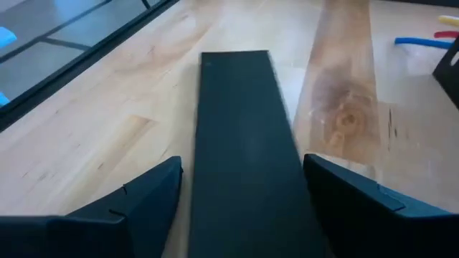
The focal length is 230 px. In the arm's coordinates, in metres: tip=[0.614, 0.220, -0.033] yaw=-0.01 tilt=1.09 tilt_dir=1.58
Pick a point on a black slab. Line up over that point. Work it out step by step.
Black slab: at (244, 158)
Spot straight below the gripper: (250, 167)
Offset right in the image ≈ -0.003 m
Offset up in the image ≈ 0.000 m
Image right, in the arm's axes = (cos(yaw), sin(yaw)) = (cos(-0.01), sin(-0.01)) = (1.000, -0.010)
Image up, in the arm's axes = (-sin(yaw), cos(yaw)) = (0.010, 1.000)
Move = offset right × image right + offset up × image up = -0.003 × (1.000, -0.010) + 0.000 × (0.010, 1.000) = (-0.003, 0.000) m
Goal = tip + move = (0.614, 0.220) + (-0.003, 0.000) = (0.611, 0.220) m
Length of the move = √((-0.003)² + 0.000²) = 0.003 m
Lined up before the move (within 0.02 m)? 0.003 < 0.02, so yes
